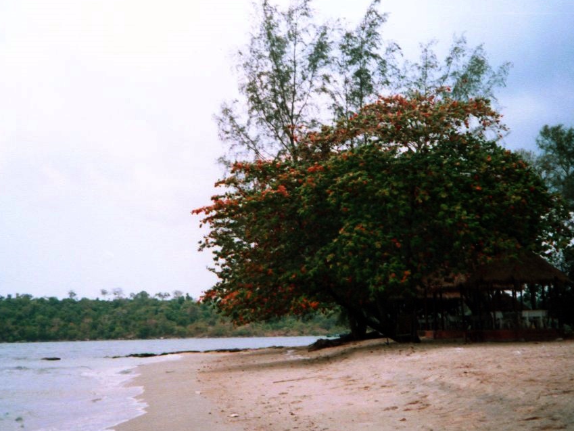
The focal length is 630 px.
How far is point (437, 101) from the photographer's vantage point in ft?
71.7

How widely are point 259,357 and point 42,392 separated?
10.0 metres

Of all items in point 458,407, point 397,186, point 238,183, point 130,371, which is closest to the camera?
point 458,407

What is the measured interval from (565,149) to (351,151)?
2181 centimetres

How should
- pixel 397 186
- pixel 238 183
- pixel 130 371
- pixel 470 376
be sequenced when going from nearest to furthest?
pixel 470 376 < pixel 397 186 < pixel 238 183 < pixel 130 371

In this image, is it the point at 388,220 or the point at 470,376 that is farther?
the point at 388,220

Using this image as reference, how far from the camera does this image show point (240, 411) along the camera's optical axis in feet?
36.2

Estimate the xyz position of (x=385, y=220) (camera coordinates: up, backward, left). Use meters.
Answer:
(-0.16, -18.61, -2.94)

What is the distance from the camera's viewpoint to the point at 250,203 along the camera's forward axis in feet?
65.2

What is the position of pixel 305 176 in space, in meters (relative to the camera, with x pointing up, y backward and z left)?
(1.26, -20.14, -0.59)

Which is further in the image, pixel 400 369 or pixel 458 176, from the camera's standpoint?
pixel 458 176

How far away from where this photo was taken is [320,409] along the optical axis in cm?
999

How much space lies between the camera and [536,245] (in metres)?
19.0

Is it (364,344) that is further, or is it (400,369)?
(364,344)

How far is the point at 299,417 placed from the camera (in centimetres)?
956

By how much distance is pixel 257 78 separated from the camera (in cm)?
2814

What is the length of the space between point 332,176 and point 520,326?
775cm

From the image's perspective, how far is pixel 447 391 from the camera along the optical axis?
960cm

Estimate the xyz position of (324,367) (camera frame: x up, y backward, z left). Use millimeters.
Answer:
(-4155, -17068, -1038)

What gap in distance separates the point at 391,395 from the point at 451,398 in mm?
1439

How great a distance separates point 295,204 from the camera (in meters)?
19.8

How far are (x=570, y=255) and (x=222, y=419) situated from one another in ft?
87.4

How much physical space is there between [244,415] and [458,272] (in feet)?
34.1
